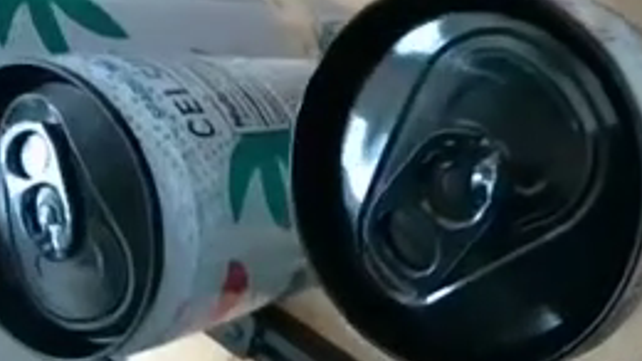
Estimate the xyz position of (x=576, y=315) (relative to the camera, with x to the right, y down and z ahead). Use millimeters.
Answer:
(35, 18, 105)

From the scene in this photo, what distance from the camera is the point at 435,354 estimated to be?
0.115 meters

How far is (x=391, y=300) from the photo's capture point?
11.8 cm

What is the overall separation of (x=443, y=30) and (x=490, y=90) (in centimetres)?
1.1

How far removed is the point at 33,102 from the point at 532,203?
93 millimetres

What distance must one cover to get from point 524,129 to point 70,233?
8.5 cm

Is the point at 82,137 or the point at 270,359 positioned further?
the point at 270,359

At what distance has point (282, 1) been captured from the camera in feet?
0.863

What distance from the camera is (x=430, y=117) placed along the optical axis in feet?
0.372

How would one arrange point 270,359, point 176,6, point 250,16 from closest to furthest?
1. point 176,6
2. point 250,16
3. point 270,359

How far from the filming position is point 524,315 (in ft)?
0.355

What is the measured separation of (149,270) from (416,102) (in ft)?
0.190

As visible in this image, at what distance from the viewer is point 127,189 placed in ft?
0.475

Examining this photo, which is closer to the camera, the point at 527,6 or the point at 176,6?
the point at 527,6

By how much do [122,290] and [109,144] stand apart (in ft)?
0.082

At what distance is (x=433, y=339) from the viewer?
0.115 metres

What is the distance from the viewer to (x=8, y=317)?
0.533 ft

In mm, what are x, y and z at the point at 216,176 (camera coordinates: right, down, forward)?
(-17, 0, 148)

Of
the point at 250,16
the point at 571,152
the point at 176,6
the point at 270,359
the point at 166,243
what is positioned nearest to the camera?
the point at 571,152

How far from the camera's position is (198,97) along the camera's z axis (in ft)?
0.508

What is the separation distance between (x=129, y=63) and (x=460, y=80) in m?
0.068

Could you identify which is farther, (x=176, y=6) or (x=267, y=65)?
(x=176, y=6)

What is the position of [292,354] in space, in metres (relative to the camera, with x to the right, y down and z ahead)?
(-0.012, 0.078, 0.367)
